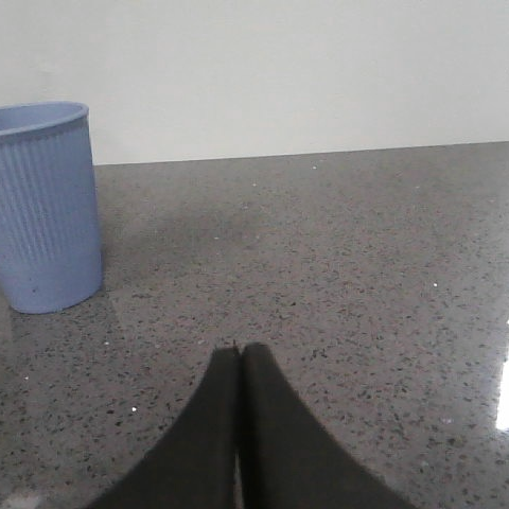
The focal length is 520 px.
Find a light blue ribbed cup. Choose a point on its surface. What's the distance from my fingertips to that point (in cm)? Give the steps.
Where the fingertips would meet: at (248, 384), depth ~ 11.7 cm
Light blue ribbed cup: at (16, 164), depth ~ 25.5 cm
Ahead = object depth - fingertip depth = 25.5 - 11.7 = 13.8 cm
Right of the fingertips ~ -11.3 cm
Down from the fingertips ~ -7.0 cm
Straight-line distance = sqrt(ahead**2 + right**2 + down**2) = sqrt(13.8**2 + (-11.3)**2 + (-7.0)**2) = 19.2 cm
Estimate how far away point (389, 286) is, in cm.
29.7
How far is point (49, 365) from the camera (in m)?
0.257
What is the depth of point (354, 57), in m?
0.508
